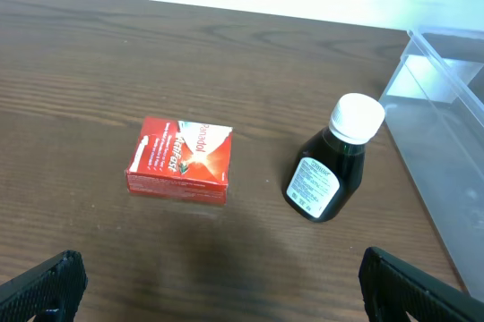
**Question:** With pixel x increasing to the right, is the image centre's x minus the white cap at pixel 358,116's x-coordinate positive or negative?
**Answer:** negative

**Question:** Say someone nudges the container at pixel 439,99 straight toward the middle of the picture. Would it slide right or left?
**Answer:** left

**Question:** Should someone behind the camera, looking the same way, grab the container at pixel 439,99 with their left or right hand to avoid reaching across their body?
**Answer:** right

